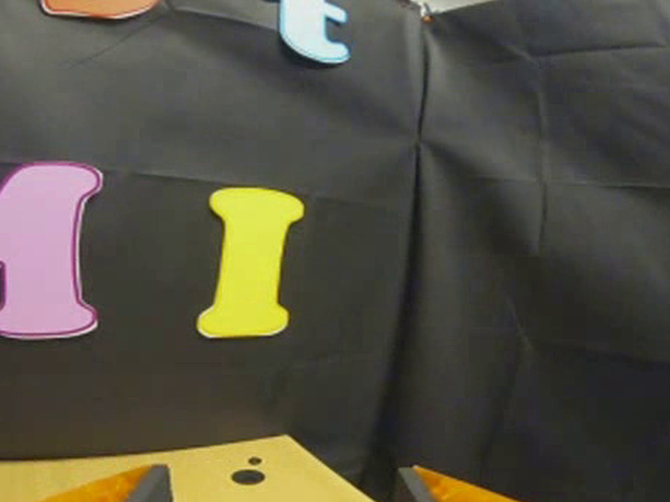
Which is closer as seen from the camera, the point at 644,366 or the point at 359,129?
the point at 644,366

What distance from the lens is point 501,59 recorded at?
3.432 ft

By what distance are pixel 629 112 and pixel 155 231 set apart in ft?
3.17

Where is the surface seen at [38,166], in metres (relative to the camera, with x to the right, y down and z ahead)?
(-0.445, -0.162, 0.603)

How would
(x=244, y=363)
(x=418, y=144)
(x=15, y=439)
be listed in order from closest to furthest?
(x=15, y=439) < (x=244, y=363) < (x=418, y=144)

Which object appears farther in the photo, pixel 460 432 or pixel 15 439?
pixel 460 432

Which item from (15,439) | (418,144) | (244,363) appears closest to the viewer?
(15,439)

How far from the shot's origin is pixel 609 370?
72.2cm

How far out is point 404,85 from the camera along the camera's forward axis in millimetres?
1108

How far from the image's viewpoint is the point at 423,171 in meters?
1.08

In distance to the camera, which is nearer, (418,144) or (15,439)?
(15,439)

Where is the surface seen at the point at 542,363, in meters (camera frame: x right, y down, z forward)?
(0.404, 0.230, 0.809)

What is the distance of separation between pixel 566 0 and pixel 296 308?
1.13 m

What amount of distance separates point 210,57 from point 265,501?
34.71 inches

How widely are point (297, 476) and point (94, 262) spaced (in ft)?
1.74

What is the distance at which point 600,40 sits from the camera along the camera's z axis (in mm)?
873

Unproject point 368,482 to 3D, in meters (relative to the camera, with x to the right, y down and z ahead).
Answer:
(0.092, 0.613, 0.977)

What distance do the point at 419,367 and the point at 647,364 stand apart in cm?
48.4

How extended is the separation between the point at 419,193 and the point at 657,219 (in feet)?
1.78

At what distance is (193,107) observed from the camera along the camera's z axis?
76.2 cm

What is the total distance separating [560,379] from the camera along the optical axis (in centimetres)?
77.7

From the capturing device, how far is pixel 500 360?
2.846 feet

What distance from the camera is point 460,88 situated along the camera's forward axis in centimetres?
109.6
